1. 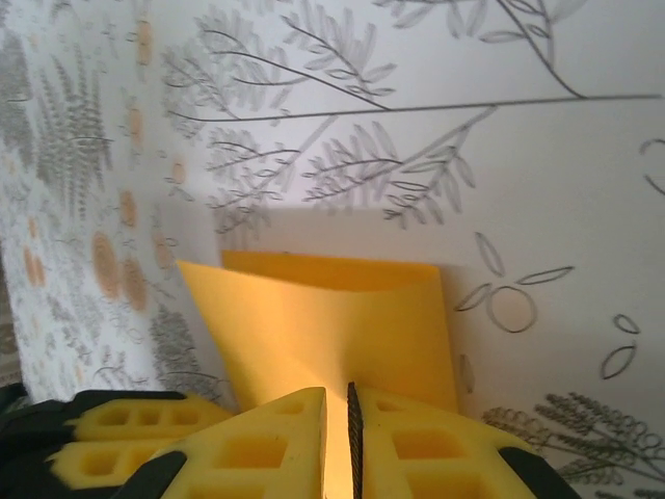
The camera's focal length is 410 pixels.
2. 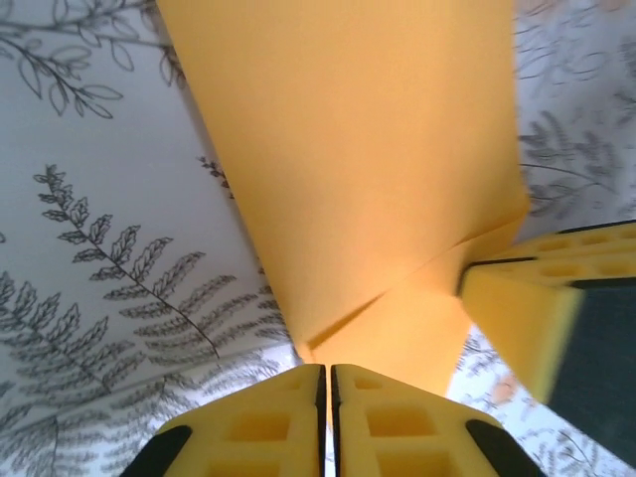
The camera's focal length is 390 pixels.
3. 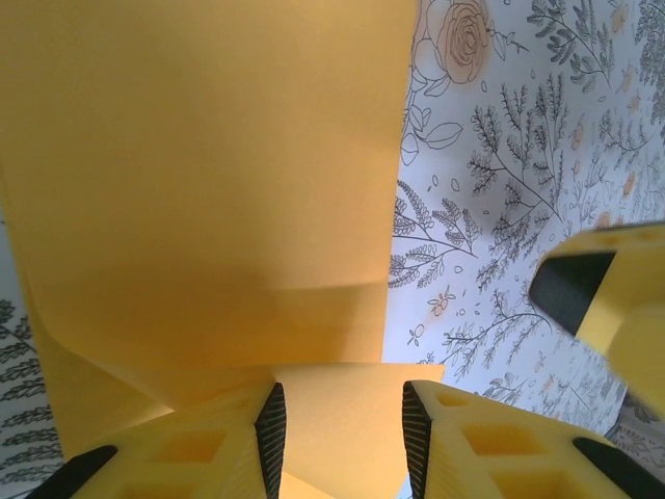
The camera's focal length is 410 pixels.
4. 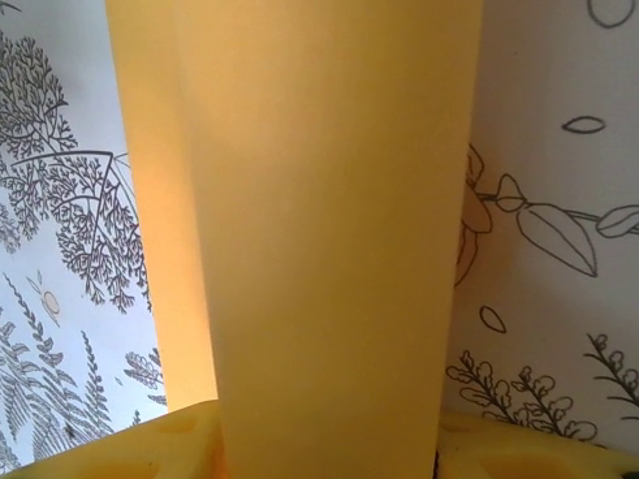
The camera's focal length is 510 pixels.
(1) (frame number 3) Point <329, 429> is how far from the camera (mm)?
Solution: 137 millimetres
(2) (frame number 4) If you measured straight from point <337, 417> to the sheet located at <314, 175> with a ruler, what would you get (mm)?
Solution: 28 millimetres
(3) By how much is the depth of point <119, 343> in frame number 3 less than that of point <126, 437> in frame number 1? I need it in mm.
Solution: 49 millimetres
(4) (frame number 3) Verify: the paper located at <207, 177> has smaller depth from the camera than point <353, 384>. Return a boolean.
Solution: true
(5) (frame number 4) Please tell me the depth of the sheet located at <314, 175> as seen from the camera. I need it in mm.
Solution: 49 millimetres
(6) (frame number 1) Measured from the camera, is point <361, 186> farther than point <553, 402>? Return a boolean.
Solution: true
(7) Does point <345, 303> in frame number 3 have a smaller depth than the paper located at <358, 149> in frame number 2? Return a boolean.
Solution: false
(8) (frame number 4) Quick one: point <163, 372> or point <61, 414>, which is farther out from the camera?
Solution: point <61, 414>
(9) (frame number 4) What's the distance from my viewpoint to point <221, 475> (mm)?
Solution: 83 millimetres
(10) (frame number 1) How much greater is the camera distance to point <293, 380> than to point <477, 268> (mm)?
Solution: 38 millimetres
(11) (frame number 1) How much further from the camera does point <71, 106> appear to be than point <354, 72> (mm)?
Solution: 138 millimetres
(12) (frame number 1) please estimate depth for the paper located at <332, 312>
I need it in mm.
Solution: 98 millimetres
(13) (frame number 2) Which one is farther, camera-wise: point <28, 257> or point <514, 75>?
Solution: point <514, 75>
